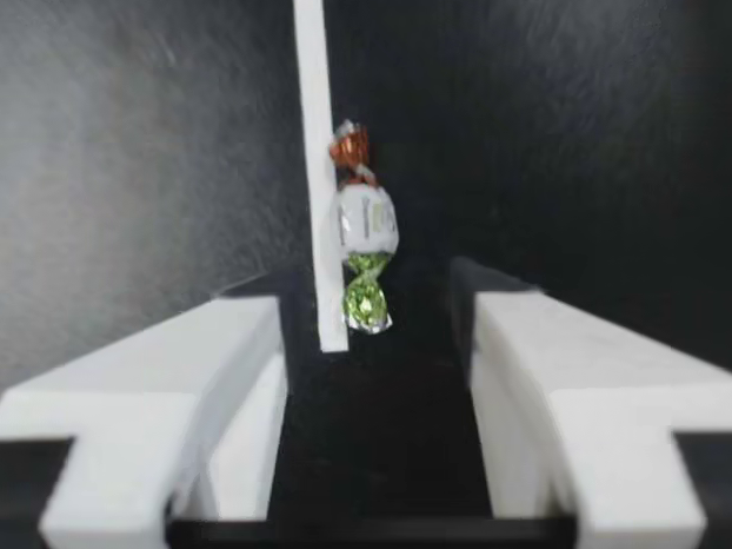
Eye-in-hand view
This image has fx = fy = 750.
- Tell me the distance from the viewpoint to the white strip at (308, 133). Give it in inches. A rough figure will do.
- 10 inches
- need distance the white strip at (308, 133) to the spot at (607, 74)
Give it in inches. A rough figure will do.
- 4 inches
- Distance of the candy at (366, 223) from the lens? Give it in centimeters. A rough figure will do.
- 23 centimeters
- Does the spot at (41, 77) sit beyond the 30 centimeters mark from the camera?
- no
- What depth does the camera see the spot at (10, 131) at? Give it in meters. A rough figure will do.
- 0.25 meters
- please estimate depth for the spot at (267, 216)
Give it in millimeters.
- 240 millimeters
